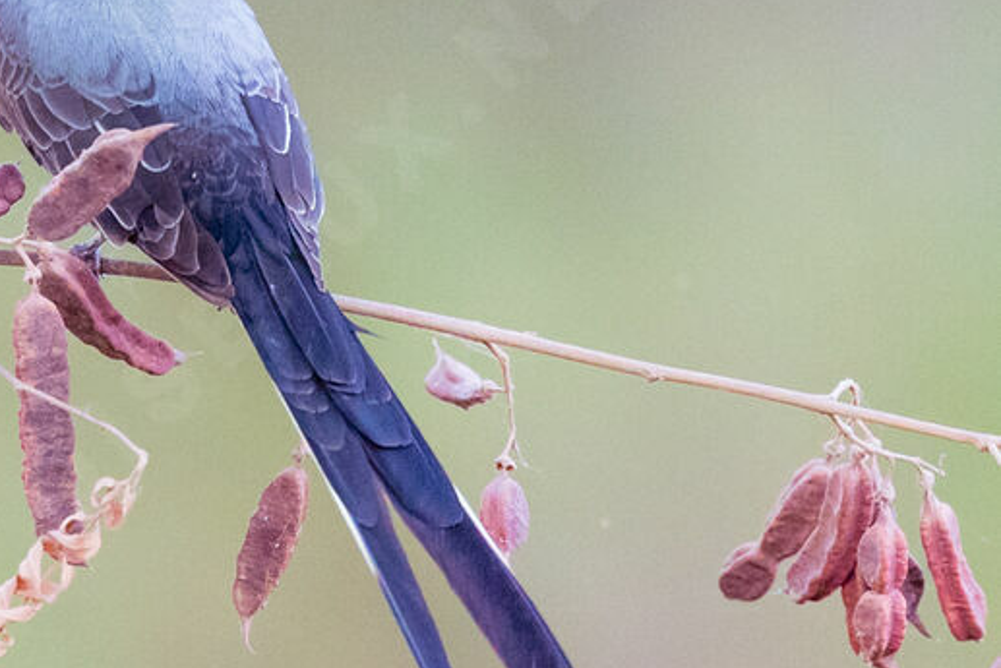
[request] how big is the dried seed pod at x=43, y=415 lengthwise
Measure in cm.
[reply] 4.0cm.
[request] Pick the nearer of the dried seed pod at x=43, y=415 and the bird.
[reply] It's the dried seed pod.
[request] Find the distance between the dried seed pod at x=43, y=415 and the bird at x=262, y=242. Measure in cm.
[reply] Around 9.9cm, point to point.
